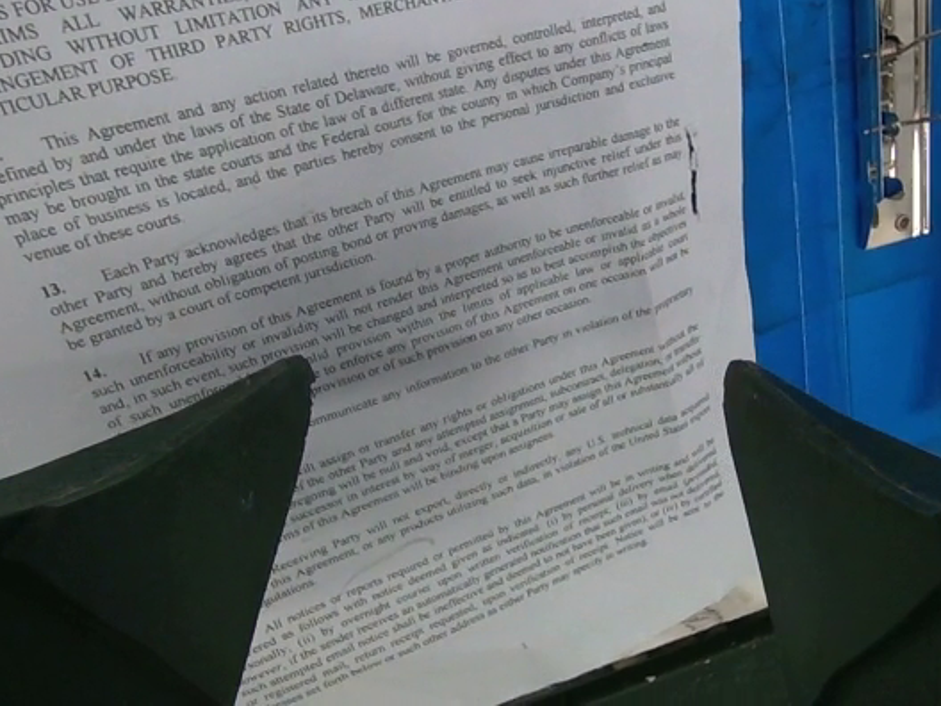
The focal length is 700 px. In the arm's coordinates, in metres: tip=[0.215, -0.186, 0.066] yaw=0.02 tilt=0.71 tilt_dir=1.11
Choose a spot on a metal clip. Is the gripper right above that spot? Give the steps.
Metal clip: at (895, 29)
Where the gripper would land: (461, 316)
Gap right in the picture ≈ 0.140 m
Gap up in the picture ≈ 0.078 m
Picture right, in the arm's axes = (cos(yaw), sin(yaw)) = (cos(0.02), sin(0.02)) = (1.000, 0.020)
Picture up, in the arm's axes = (-sin(yaw), cos(yaw)) = (-0.020, 1.000)
Move = gap right · picture right + gap up · picture up = 0.140 · (1.000, 0.020) + 0.078 · (-0.020, 1.000) = (0.138, 0.081) m
Goal = tip + move = (0.215, -0.186) + (0.138, 0.081) = (0.353, -0.105) m
Distance to move = √(0.138² + 0.081²) = 0.160 m
Lined up (within 0.02 m)? 0.160 ≥ 0.02, so no
